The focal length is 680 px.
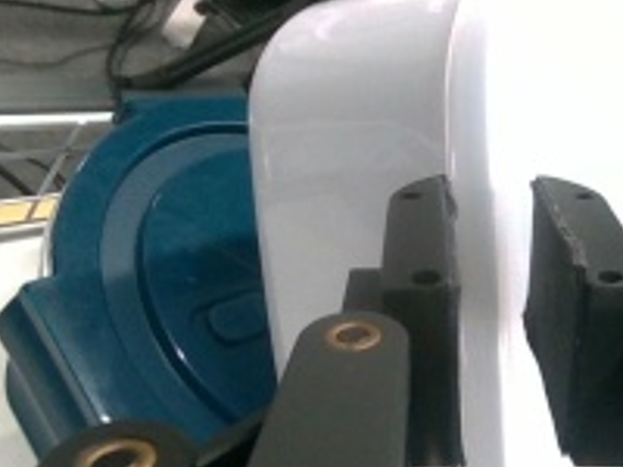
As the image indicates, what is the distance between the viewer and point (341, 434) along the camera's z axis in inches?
2.39

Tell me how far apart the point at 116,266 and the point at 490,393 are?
0.336 feet

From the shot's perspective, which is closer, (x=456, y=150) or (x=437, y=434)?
(x=437, y=434)

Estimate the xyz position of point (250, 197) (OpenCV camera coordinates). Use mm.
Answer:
(-18, -11, 222)

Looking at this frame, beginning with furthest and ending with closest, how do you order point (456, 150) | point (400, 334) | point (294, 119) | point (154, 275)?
point (154, 275)
point (294, 119)
point (456, 150)
point (400, 334)

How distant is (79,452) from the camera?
6.4 cm

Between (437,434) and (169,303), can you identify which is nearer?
(437,434)

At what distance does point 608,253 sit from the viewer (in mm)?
82

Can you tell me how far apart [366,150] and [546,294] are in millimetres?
60

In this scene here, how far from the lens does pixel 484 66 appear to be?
11.8 centimetres

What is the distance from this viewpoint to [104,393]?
0.531ft

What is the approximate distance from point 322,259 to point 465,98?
0.06 m

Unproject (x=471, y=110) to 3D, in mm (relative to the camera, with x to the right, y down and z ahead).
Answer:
(29, -22, 121)

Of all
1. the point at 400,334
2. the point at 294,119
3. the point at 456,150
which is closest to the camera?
the point at 400,334

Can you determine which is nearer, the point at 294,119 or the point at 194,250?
the point at 294,119

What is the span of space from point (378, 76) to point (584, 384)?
8.0 cm

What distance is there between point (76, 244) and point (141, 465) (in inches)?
5.03

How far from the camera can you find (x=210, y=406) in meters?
0.17

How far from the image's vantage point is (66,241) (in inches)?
7.12

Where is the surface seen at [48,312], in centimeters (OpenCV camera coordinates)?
(-5.8, 1.8, 16.7)

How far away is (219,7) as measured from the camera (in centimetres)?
185.0

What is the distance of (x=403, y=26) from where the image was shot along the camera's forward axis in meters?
0.14

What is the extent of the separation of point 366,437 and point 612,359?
1.40 inches
